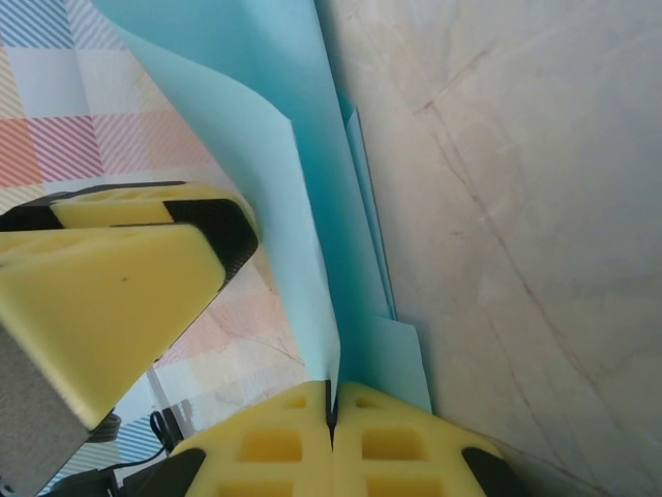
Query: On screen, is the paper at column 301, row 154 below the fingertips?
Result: nope
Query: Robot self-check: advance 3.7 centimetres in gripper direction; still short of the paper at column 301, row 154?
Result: nope
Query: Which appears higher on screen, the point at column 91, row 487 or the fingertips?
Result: the fingertips
